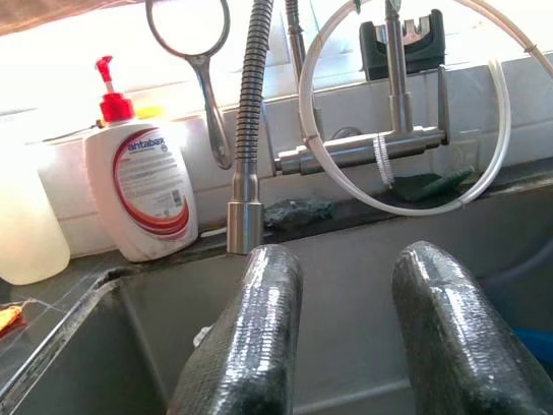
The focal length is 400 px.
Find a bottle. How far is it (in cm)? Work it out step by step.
Position in the image: (139, 183)
Endpoints: (104, 57), (160, 256)
Size in the image = sqrt((160 - 104)^2 + (256 - 57)^2) = 207 px
Real size: about 19.4 cm
Depth = focal length * real size / size in the image = 400 * 19.4 / 207 = 37.5 cm
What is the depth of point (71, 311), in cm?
33.9
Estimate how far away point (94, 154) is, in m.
0.375
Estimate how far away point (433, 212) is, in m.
0.416
